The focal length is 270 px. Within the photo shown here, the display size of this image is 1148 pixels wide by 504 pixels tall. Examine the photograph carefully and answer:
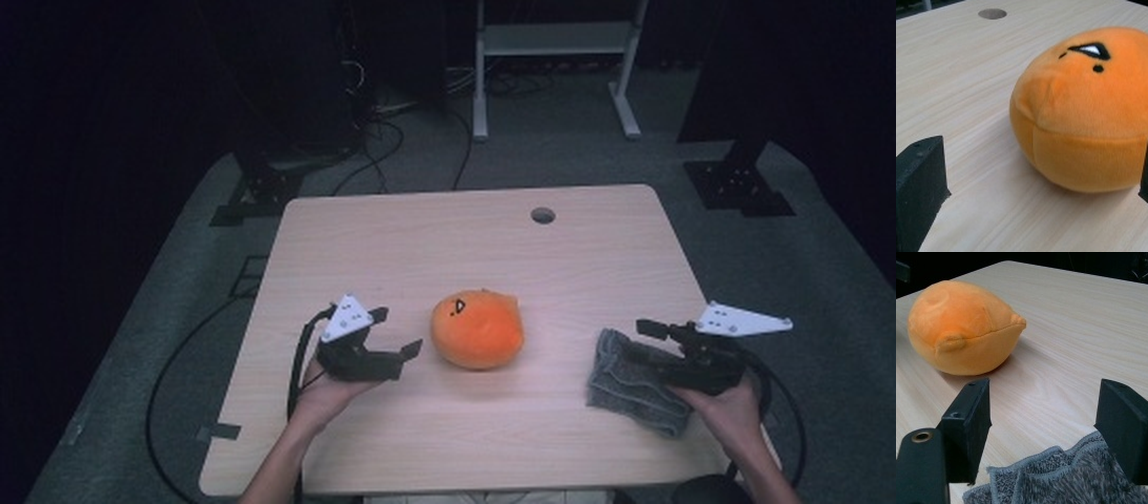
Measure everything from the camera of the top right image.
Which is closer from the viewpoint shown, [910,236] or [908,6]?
[910,236]

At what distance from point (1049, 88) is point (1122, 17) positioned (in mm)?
391

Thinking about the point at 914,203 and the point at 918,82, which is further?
the point at 918,82

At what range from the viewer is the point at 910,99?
28.9cm

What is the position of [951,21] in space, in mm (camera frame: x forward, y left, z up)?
(443, 116, 173)

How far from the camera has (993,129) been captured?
259mm

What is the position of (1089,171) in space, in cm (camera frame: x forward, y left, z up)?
(16.3, -4.2, -2.8)

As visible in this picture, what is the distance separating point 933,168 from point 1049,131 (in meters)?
0.089

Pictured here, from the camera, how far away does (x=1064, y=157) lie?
162 millimetres

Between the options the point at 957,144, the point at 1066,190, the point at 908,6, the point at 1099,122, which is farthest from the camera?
the point at 908,6

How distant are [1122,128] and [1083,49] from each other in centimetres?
5.5

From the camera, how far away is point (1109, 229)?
18.8 centimetres

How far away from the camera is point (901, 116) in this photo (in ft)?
0.882

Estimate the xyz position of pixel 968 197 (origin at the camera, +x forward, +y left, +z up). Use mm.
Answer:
(204, 41, -56)

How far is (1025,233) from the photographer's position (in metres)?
0.185

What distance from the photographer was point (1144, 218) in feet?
0.640

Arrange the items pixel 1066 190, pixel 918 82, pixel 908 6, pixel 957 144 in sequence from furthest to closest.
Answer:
pixel 908 6 → pixel 918 82 → pixel 957 144 → pixel 1066 190

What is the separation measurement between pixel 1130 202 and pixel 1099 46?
120mm

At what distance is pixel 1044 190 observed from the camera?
0.211 metres

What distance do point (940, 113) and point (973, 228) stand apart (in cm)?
13.3

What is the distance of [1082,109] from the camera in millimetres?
153

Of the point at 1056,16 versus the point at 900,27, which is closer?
the point at 900,27

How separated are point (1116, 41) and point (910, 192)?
0.152 meters
